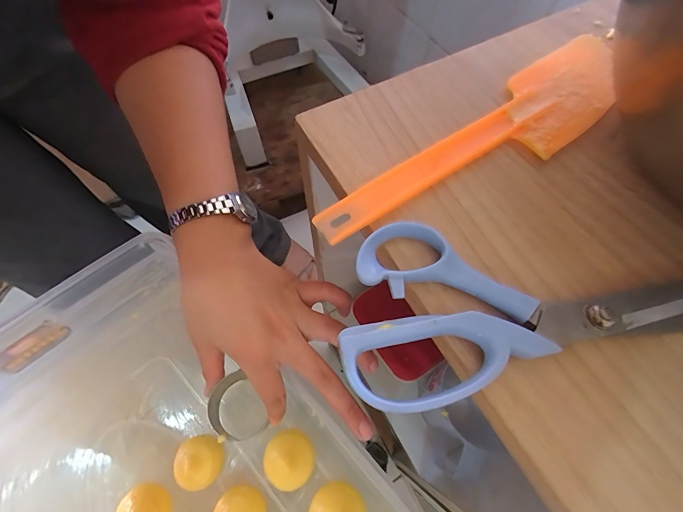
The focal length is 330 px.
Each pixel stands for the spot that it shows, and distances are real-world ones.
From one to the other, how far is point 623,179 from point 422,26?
0.787m

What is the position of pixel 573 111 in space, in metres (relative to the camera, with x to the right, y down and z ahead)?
(0.139, -0.087, 0.200)

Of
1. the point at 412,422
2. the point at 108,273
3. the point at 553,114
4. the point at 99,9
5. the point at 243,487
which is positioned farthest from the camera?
the point at 412,422

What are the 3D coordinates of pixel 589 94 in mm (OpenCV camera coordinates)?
(150, -98, 203)

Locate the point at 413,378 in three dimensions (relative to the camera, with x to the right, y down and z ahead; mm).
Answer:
(89, 152, 416)

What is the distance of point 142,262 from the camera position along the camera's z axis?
307mm

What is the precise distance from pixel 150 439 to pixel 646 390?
0.333 m

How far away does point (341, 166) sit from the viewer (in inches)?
7.61

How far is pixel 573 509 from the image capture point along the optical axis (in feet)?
0.411

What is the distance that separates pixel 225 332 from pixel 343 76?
0.946 metres

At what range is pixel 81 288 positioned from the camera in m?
0.282

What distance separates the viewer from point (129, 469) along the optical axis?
0.880 feet

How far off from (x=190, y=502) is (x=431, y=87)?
355mm

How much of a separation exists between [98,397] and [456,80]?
1.267 feet

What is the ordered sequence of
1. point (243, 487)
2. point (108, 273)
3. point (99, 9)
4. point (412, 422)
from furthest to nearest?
1. point (412, 422)
2. point (108, 273)
3. point (243, 487)
4. point (99, 9)

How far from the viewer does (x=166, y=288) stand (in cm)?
33.8

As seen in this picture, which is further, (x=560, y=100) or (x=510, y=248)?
(x=560, y=100)

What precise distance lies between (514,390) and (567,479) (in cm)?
3.4

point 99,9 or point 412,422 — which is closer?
point 99,9

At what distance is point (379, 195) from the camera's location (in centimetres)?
18.4

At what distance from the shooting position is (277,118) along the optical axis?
1.090 metres

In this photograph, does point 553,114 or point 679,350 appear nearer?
point 679,350

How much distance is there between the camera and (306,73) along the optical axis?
3.824ft
